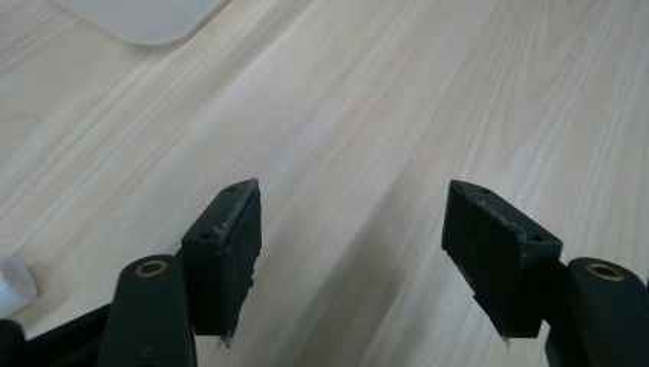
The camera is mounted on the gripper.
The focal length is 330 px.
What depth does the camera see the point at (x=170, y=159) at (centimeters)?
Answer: It's about 13.2cm away.
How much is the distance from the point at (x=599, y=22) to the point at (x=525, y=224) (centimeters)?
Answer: It's about 19.4cm.
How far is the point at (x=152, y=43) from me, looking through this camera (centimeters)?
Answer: The camera is 14.2cm from the point at (x=152, y=43).
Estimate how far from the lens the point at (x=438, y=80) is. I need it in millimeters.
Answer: It's 162mm away.
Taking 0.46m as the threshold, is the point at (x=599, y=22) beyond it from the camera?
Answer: no
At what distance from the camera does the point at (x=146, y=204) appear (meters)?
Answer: It's about 0.124m away.
